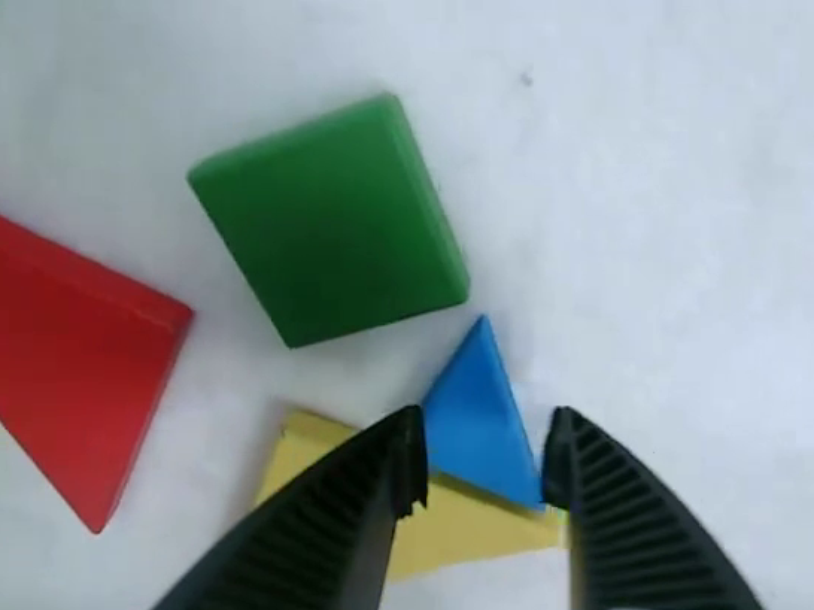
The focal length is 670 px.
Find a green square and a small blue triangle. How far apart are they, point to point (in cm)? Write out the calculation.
Green square: pixel (324, 209), depth ≈ 11.0 cm
Small blue triangle: pixel (477, 440), depth ≈ 13.7 cm
Difference in the image plane ≈ 4.8 cm
Depth difference = 13.7 − 11.0 = 2.7 cm
Total distance = √(difference in the image plane² + depth difference²) = √(4.8² + 2.7²) = 5.5 cm
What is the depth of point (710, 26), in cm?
9.9
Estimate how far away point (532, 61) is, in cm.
10.4
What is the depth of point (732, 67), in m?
0.102
